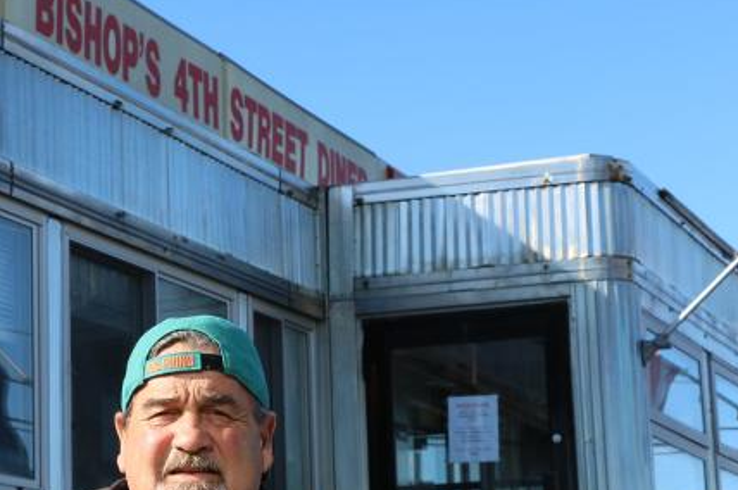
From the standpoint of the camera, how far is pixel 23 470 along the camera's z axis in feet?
24.6

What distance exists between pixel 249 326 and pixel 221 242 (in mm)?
536

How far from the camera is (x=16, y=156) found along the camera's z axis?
7660mm

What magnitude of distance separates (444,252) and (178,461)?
7.23m

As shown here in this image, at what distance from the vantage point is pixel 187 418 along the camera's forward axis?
311 cm

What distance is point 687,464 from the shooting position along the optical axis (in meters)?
10.9

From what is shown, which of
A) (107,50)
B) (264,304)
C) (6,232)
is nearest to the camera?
(6,232)

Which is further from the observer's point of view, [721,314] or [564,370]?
[721,314]

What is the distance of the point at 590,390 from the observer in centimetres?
996

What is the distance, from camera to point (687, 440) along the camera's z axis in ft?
36.0

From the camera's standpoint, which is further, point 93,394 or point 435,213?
point 435,213

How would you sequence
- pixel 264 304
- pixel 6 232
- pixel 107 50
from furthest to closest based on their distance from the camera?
pixel 107 50 > pixel 264 304 > pixel 6 232

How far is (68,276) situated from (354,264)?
265 centimetres

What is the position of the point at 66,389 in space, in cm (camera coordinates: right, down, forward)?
(-118, 56, 782)

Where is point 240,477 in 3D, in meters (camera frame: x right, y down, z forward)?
(-0.20, 0.36, 3.09)

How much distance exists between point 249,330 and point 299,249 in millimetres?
756

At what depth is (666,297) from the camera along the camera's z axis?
35.0 ft

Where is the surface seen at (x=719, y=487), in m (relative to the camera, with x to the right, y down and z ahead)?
(1.98, 1.38, 11.55)

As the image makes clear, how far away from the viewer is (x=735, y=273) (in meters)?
11.3

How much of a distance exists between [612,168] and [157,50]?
10.2ft

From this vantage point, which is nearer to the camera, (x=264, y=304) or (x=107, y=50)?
(x=264, y=304)

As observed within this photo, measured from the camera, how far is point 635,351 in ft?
32.9

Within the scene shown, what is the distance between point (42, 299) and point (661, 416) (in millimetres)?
3933
